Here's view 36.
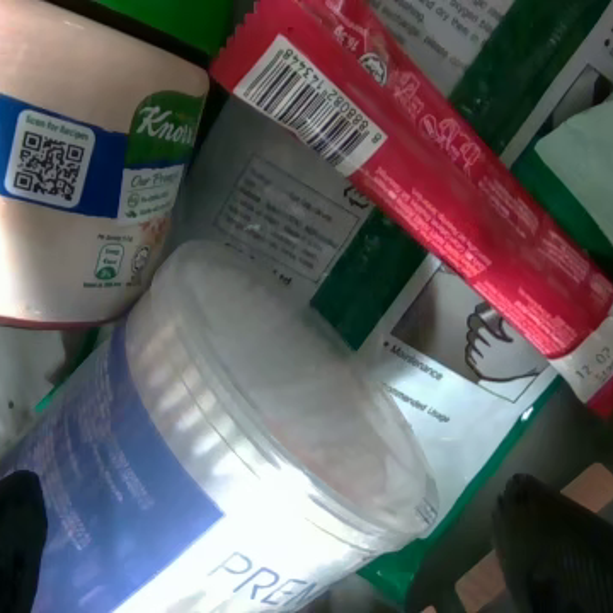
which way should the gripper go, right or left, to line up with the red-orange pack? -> Right.
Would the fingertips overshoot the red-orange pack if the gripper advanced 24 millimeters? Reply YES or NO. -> NO.
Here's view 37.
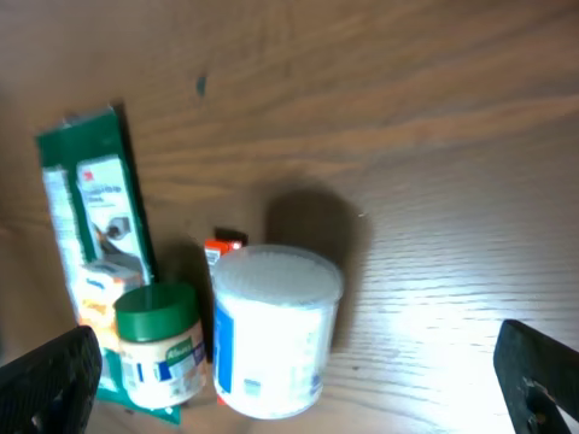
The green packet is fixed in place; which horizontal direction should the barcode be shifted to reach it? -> Left.
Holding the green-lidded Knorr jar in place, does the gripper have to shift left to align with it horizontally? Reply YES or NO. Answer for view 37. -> YES.
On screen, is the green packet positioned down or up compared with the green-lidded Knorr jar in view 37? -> Up.
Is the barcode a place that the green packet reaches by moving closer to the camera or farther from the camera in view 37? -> Closer.
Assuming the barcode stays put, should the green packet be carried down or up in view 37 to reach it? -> Down.
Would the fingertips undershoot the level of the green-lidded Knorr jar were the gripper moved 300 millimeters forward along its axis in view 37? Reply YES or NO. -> NO.
